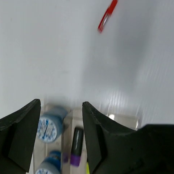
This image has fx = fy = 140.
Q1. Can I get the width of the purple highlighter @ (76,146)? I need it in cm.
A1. approximately 2.6cm

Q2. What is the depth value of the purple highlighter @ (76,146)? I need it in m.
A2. approximately 0.358m

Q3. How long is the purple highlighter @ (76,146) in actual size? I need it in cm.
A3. approximately 10.7cm

